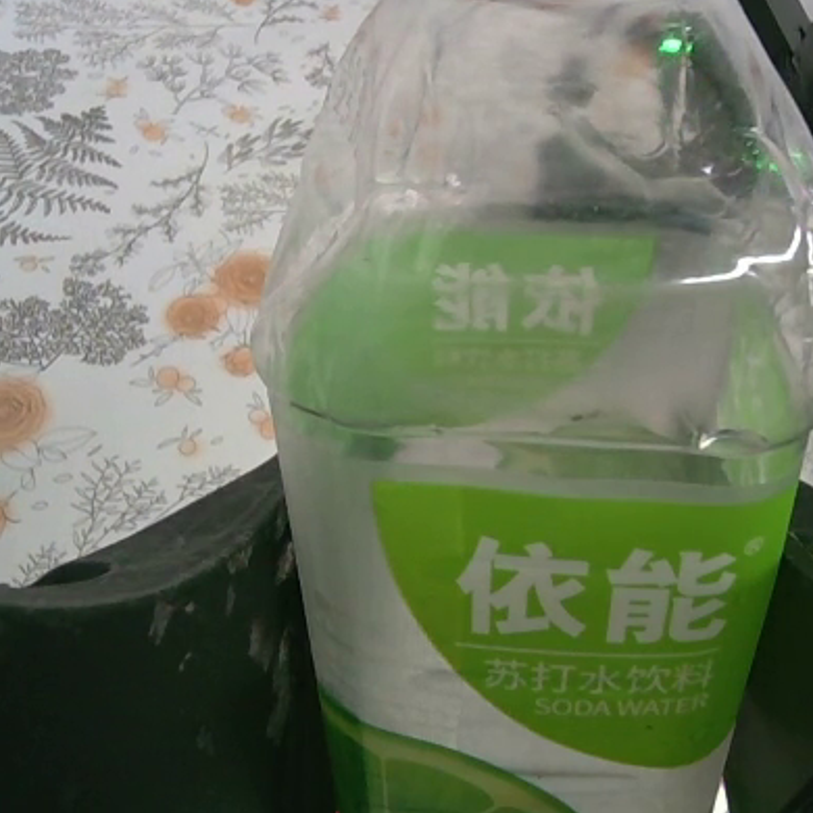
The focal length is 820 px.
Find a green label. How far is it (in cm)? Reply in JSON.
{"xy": [603, 618], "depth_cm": 8.1}
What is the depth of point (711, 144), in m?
0.08
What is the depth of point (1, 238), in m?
0.45
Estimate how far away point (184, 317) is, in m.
0.46
